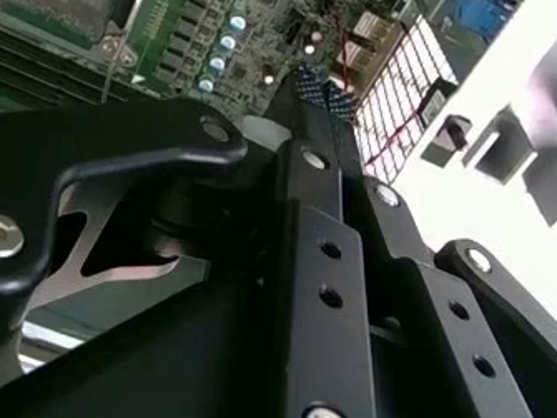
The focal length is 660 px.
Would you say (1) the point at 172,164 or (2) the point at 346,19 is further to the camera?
(2) the point at 346,19

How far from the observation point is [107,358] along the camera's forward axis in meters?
0.070

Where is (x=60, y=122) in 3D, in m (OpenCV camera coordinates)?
(-0.032, -0.013, 0.095)

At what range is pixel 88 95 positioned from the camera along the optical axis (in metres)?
0.373

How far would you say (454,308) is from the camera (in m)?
0.098

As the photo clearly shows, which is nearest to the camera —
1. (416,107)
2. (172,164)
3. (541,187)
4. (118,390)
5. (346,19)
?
(118,390)

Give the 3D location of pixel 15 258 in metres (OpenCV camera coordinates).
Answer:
(-0.028, 0.005, 0.071)

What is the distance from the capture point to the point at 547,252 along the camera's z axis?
1.526ft

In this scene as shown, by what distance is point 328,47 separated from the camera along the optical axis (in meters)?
0.350

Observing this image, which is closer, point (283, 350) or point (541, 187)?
point (283, 350)

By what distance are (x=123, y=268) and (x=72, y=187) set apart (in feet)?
0.072

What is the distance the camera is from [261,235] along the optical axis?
0.346 ft

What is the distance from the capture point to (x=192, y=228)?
110 mm

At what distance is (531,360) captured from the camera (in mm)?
104

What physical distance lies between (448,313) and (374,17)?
26.3 cm

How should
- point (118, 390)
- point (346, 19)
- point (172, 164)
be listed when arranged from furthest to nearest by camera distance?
1. point (346, 19)
2. point (172, 164)
3. point (118, 390)

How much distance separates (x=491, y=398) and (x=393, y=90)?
0.741ft

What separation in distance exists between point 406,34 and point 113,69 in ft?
0.527

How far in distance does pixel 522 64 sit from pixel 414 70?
0.258 ft

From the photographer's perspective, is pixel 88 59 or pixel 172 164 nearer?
pixel 172 164

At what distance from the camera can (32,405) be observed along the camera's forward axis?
61 mm

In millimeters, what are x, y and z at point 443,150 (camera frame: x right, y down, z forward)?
(55, -20, 221)
